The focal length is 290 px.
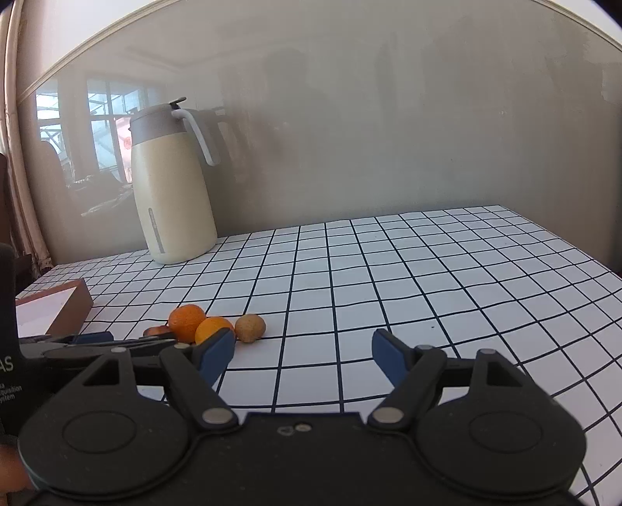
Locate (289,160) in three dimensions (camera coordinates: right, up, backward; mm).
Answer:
(-29, 196, -522)

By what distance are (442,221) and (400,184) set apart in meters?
0.115

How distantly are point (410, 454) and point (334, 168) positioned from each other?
0.527m

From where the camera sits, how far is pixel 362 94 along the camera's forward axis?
0.463 metres

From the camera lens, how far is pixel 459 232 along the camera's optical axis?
16.21 inches

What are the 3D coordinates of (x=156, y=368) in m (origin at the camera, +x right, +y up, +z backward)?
(-0.046, -0.032, -0.077)

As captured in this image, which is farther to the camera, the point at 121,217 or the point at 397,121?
the point at 121,217

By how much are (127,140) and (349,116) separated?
1.553ft

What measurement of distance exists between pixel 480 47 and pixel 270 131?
486 millimetres

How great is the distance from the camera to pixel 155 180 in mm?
409

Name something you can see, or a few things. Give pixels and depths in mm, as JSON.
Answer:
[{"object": "brown fruit", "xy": [250, 328], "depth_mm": 247}]

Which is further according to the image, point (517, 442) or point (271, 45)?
point (271, 45)

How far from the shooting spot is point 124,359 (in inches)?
2.94

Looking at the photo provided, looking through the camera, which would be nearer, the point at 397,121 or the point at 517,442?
the point at 517,442

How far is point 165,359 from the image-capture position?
8.0cm

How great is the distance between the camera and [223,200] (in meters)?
0.557

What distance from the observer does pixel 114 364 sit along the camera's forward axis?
7.4 cm

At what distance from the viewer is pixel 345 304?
29.2 centimetres
